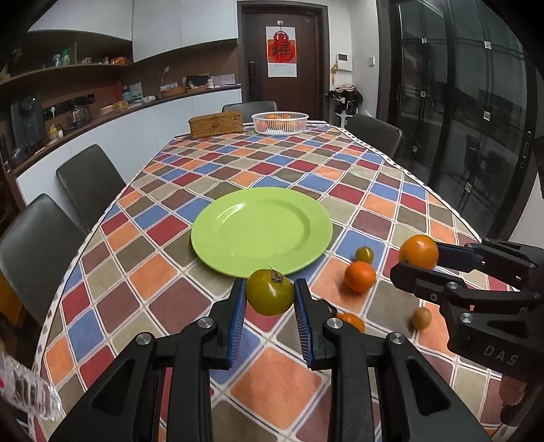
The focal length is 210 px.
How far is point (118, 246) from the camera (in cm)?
32.3
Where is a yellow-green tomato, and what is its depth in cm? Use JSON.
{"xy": [269, 292], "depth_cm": 10.6}
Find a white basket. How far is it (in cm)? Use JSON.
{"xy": [293, 124], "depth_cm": 79.7}
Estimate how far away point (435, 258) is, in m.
0.114
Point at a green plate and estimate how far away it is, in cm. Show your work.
Location: (248, 231)
Edge pixels: (191, 236), (332, 226)
Apparent size = √((332 − 191)² + (236 − 226)²) = 141 px
Actual size ≈ 21.6 cm
Depth = focal length × actual size / apparent size = 210 × 21.6 / 141 = 32.2 cm
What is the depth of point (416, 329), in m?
0.187
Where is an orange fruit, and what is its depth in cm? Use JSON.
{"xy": [418, 251], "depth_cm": 11.6}
